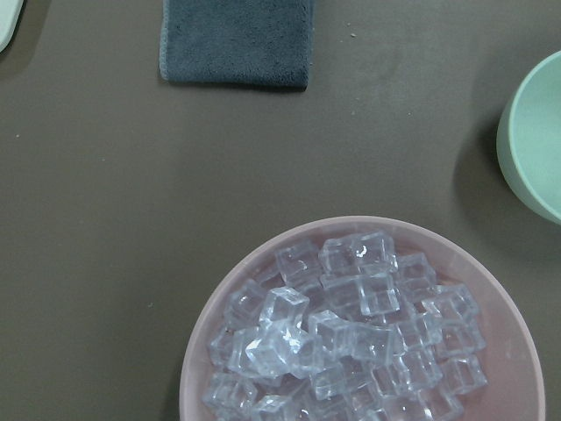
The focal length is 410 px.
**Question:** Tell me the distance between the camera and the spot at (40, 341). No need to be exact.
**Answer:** About 13 inches

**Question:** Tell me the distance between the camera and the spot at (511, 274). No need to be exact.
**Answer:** About 13 inches

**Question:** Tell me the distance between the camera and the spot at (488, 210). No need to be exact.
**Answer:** About 13 inches

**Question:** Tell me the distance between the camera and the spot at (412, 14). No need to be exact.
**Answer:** About 14 inches

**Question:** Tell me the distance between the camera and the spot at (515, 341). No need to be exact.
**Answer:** About 9 inches

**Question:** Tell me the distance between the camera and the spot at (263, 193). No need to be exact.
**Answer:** About 13 inches

